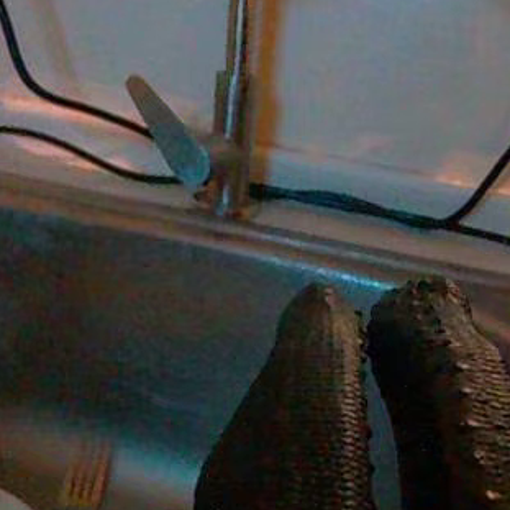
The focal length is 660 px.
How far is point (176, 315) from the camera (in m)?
0.40
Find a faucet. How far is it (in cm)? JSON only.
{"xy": [209, 161], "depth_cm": 38.1}
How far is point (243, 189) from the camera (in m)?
0.42
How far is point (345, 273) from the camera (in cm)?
37.8
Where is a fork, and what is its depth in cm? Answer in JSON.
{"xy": [82, 492], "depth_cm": 41.6}
